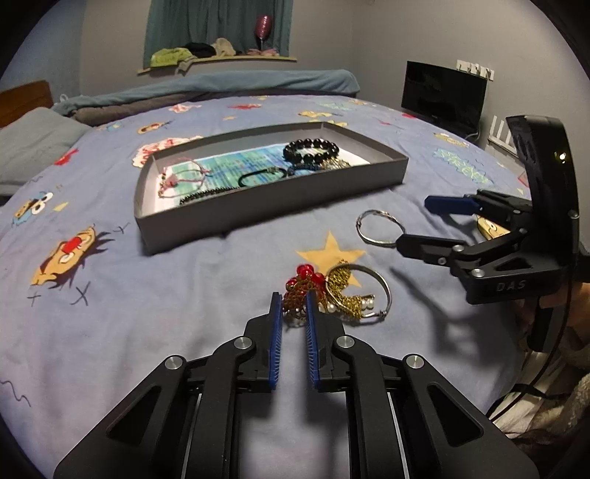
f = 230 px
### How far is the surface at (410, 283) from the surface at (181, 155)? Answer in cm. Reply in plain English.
~32.2 cm

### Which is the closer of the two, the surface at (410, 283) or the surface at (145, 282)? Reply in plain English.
Looks like the surface at (145, 282).

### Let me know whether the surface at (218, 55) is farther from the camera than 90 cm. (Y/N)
Y

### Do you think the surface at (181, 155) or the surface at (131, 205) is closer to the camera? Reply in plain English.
It's the surface at (131, 205).

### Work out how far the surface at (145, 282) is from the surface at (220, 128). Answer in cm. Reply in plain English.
About 44.4 cm apart.

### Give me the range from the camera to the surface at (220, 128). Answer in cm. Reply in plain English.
The depth is 45.6 cm.

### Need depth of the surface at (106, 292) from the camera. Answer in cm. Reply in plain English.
Its depth is about 11.6 cm.

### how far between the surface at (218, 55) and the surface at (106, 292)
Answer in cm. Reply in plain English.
My estimate is 248.4 cm.

